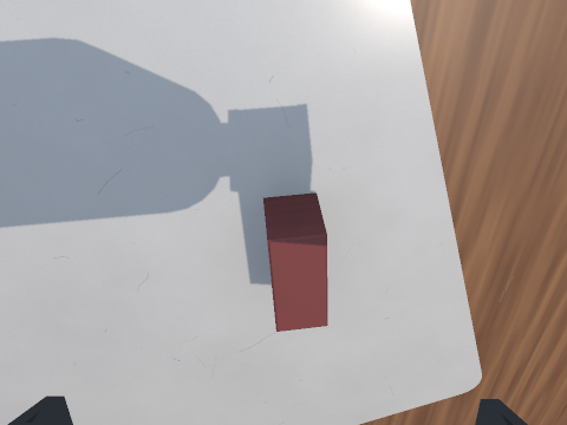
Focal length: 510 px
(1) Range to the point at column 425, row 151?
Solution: 19.2cm
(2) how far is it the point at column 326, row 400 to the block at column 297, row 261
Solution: 13.0cm
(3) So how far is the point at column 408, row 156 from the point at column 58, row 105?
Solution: 12.3cm
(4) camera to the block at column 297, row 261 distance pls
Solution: 18.2cm
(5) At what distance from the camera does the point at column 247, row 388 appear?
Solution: 26.7cm
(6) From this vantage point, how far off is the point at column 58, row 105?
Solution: 17.0cm
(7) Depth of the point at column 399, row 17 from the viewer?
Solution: 16.3cm
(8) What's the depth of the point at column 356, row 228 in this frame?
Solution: 21.1cm
